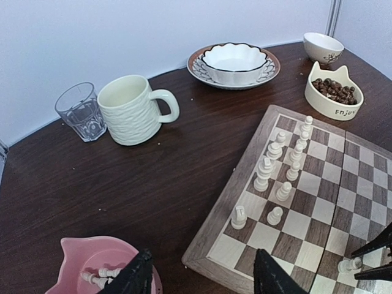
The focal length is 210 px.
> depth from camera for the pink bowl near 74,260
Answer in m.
0.200
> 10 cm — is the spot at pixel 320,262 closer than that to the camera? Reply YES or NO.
NO
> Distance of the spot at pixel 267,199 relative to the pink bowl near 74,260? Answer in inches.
10.0
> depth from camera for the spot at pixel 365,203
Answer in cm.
21.4
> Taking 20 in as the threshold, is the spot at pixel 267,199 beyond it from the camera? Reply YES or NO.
NO
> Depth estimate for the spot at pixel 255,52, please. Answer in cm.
42.4
